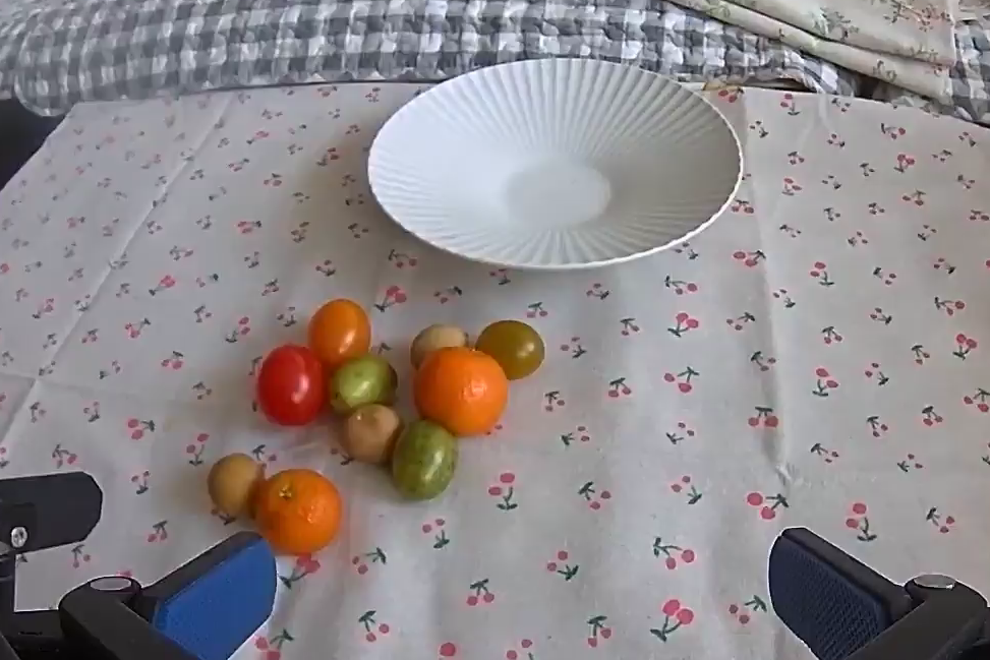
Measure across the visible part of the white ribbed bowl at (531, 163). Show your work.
Actual size ≈ 21.2 cm
Opposite edges: (368, 164), (741, 164)
Size in the image = 741 − 368 = 373 px
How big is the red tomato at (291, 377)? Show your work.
Actual size ≈ 3.7 cm
Opposite edges: (291, 345), (291, 425)
Size in the image = 425 − 345 = 80 px
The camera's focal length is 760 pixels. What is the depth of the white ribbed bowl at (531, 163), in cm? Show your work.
Distance = focal length × actual size / size in the image = 760 × 21.2 / 373 = 43.2 cm
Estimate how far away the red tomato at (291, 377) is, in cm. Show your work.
Distance = focal length × actual size / size in the image = 760 × 3.7 / 80 = 35.1 cm
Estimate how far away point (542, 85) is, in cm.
48.7
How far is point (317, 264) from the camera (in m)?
0.423
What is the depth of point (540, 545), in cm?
30.2
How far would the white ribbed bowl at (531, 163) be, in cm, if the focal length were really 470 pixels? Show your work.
Distance = focal length × actual size / size in the image = 470 × 21.2 / 373 = 26.7 cm
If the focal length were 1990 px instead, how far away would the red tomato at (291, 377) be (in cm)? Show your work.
Distance = focal length × actual size / size in the image = 1990 × 3.7 / 80 = 92.0 cm
